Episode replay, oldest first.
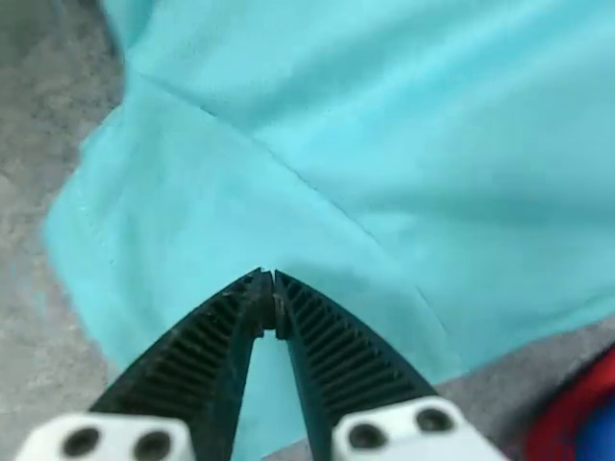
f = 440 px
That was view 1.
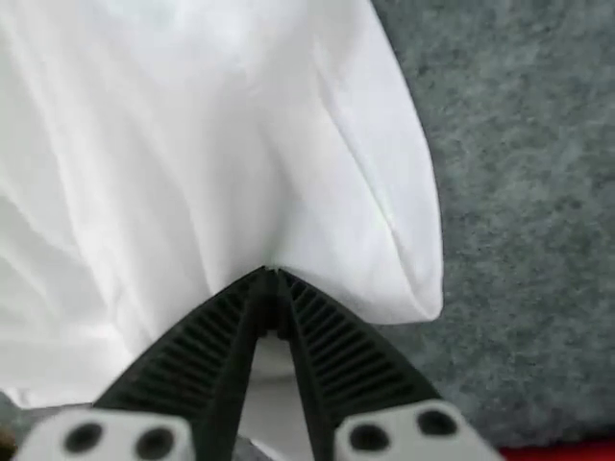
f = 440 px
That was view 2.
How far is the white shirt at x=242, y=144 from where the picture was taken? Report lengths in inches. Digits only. 4.3
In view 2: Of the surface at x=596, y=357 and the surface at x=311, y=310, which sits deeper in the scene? surface at x=596, y=357
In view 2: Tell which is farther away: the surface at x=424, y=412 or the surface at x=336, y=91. surface at x=336, y=91
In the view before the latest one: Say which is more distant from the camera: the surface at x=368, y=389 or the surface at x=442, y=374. surface at x=442, y=374
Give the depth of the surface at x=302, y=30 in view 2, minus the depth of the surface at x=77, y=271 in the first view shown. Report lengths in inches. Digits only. -1.7
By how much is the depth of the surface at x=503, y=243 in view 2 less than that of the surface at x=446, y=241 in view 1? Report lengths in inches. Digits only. 1.0
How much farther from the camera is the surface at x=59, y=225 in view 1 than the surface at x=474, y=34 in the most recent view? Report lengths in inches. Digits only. 1.6
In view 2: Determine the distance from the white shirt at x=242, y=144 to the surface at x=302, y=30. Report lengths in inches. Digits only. 1.2
